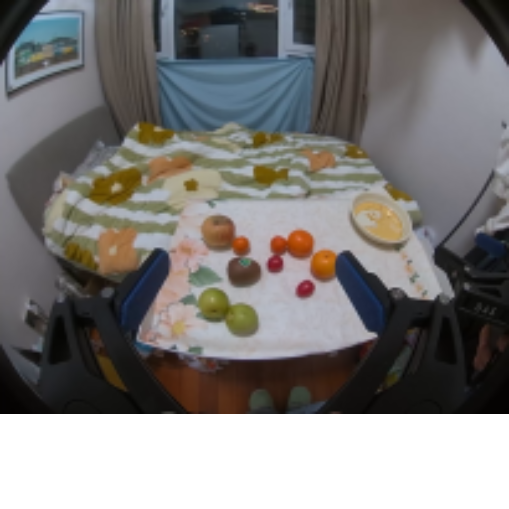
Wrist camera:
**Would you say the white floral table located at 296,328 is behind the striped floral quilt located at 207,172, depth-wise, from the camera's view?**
No

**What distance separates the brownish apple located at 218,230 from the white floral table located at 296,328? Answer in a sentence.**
The direct distance between the brownish apple located at 218,230 and the white floral table located at 296,328 works out to 241 millimeters.

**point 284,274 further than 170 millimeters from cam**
Yes

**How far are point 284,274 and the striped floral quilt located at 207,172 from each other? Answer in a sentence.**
The distance of point 284,274 from the striped floral quilt located at 207,172 is about 670 millimeters.

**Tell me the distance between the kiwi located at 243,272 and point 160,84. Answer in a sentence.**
From the kiwi located at 243,272 to point 160,84 it is 1644 millimeters.

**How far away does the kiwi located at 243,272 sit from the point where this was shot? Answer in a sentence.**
Seen from the camera, the kiwi located at 243,272 lies at a depth of 334 millimeters.

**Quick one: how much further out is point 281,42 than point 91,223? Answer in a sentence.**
The extra depth of point 281,42 over point 91,223 is 538 millimeters.

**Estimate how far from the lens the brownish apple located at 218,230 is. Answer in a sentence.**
Looking through the camera, the brownish apple located at 218,230 is about 385 millimeters away.

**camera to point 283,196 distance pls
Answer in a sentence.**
The depth of point 283,196 is 762 millimeters.

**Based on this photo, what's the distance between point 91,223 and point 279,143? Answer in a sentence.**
Measured in 3D, the distance from point 91,223 to point 279,143 is 1168 millimeters.

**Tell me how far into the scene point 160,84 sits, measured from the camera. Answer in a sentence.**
Point 160,84 lies at roughly 1333 millimeters from the camera.

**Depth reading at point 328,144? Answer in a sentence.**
In this image, the depth of point 328,144 is roughly 1291 millimeters.

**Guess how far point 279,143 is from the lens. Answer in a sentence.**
In this image, the depth of point 279,143 is roughly 1232 millimeters.

